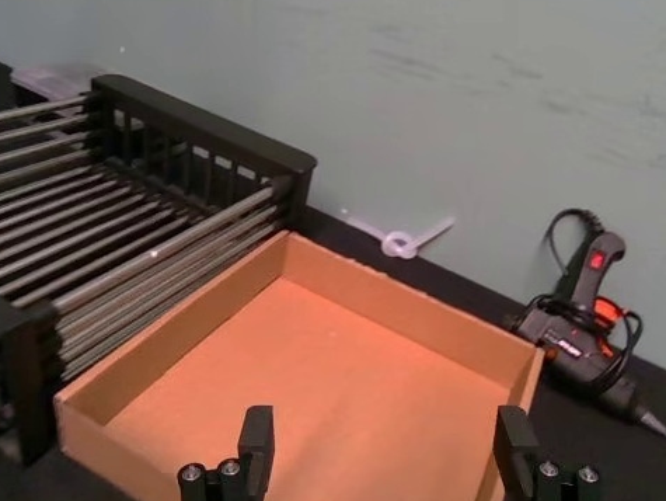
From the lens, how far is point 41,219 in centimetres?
42.7

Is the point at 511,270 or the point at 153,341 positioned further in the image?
the point at 511,270

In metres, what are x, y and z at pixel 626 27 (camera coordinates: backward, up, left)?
(-0.334, 0.140, -0.184)

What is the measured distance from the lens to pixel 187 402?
12.47 inches

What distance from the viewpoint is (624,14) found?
1.090ft

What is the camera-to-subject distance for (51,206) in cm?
43.6

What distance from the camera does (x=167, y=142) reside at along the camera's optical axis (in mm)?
455

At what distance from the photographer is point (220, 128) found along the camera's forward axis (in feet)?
1.421

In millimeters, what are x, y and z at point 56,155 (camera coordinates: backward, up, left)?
(-475, 80, 231)

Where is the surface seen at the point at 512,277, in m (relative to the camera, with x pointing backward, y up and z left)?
(-0.454, -0.022, -0.150)

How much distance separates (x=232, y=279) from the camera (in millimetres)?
363

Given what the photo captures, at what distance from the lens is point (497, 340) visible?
14.29 inches

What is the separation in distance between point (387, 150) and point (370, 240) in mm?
84

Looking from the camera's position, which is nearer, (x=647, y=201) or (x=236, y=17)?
(x=647, y=201)

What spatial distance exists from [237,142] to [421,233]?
6.95 inches

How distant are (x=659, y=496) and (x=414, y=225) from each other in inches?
10.66

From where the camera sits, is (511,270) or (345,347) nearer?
(345,347)

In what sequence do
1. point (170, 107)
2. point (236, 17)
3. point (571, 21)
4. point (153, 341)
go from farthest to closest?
point (236, 17) > point (170, 107) > point (571, 21) > point (153, 341)

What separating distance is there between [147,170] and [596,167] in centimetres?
36.1

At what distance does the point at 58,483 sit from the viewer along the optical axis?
0.873 ft

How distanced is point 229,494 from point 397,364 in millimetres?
236

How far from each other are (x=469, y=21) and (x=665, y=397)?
0.307 metres

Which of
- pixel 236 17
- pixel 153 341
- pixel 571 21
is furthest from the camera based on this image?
pixel 236 17
